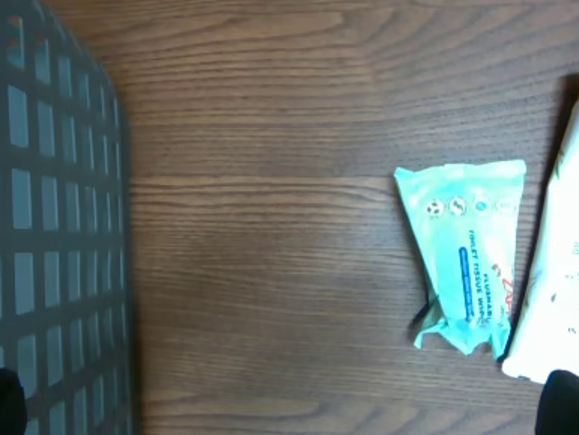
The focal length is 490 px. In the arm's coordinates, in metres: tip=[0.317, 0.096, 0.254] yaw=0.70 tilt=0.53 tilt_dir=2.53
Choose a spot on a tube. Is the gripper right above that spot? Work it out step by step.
Tube: pixel (576, 336)
Going straight down, the gripper lands at: (324, 293)
Error right in the image ≈ 0.159 m
Error up in the image ≈ -0.022 m
Image right, in the arm's axes = (cos(yaw), sin(yaw)) = (cos(0.70), sin(0.70)) = (0.765, 0.644)
Image up, in the arm's axes = (-sin(yaw), cos(yaw)) = (-0.644, 0.765)
Move = error right × image right + error up × image up = 0.159 × (0.765, 0.644) + (-0.022) × (-0.644, 0.765) = (0.136, 0.086) m
Goal = tip + move = (0.317, 0.096) + (0.136, 0.086) = (0.453, 0.182) m
Distance to move = √(0.136² + 0.086²) = 0.161 m
Lined up (within 0.02 m)? 0.161 ≥ 0.02, so no
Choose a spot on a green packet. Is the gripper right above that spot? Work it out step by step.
Green packet: pixel (459, 197)
Going straight down, the gripper lands at: (324, 293)
Error right in the image ≈ 0.088 m
Error up in the image ≈ 0.066 m
Image right, in the arm's axes = (cos(yaw), sin(yaw)) = (cos(0.70), sin(0.70)) = (0.765, 0.644)
Image up, in the arm's axes = (-sin(yaw), cos(yaw)) = (-0.644, 0.765)
Move = error right × image right + error up × image up = 0.088 × (0.765, 0.644) + 0.066 × (-0.644, 0.765) = (0.025, 0.107) m
Goal = tip + move = (0.317, 0.096) + (0.025, 0.107) = (0.342, 0.203) m
Distance to move = √(0.025² + 0.107²) = 0.110 m
Lined up (within 0.02 m)? 0.110 ≥ 0.02, so no
